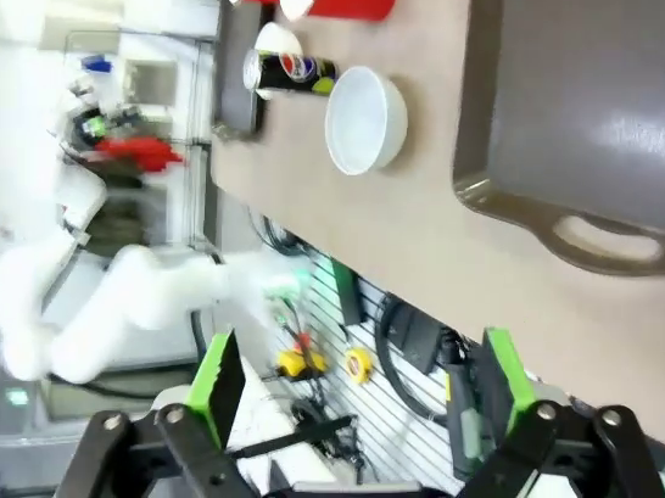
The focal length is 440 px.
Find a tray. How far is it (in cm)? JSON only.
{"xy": [598, 117], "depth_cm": 27.6}
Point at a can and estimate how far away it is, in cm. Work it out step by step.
Location: (290, 72)
Edges: (289, 91), (291, 54)
Size in the image = √((291 - 289)² + (91 - 54)²) = 37 px
Physical size ≈ 4.7 cm
Depth = focal length × physical size / size in the image = 440 × 4.7 / 37 = 55.9 cm
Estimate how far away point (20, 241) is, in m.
3.14
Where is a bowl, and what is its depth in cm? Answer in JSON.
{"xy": [365, 126], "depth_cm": 50.8}
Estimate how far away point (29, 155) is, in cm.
301.4
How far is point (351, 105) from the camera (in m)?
0.50
